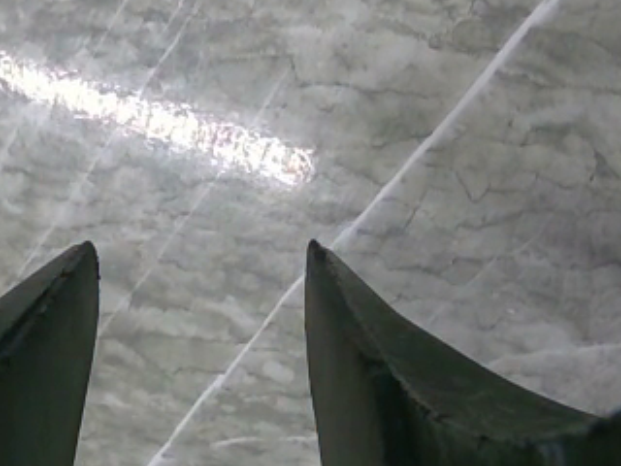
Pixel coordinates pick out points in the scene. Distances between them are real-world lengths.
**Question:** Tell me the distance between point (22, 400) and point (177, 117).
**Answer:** Approx. 14.3 cm

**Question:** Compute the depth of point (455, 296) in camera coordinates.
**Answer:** Approx. 22.3 cm

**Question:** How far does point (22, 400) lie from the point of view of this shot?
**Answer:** Approx. 9.5 cm

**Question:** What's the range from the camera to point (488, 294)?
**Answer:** Approx. 22.0 cm

